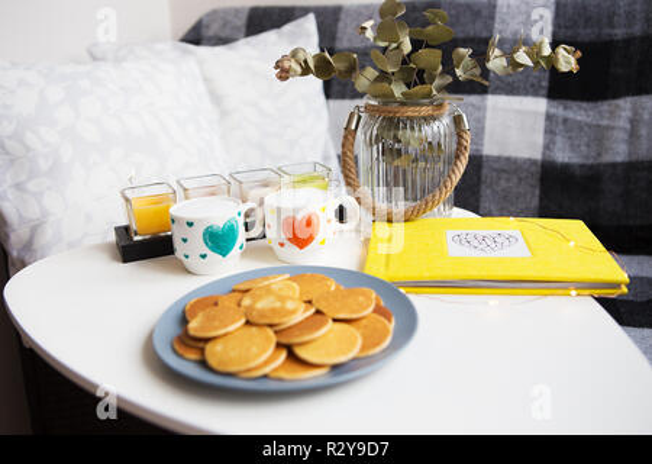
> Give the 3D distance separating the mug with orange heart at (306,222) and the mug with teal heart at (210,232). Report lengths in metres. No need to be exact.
0.11 m
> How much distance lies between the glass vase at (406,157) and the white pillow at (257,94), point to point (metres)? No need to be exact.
0.45 m
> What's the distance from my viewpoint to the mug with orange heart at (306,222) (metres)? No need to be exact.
0.99 m
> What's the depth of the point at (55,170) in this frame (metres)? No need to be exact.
1.14 m
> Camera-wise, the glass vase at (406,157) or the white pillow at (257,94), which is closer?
the glass vase
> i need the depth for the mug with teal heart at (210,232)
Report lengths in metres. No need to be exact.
0.95 m
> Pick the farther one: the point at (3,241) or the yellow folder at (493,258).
the point at (3,241)
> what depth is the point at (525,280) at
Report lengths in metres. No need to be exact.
0.93 m
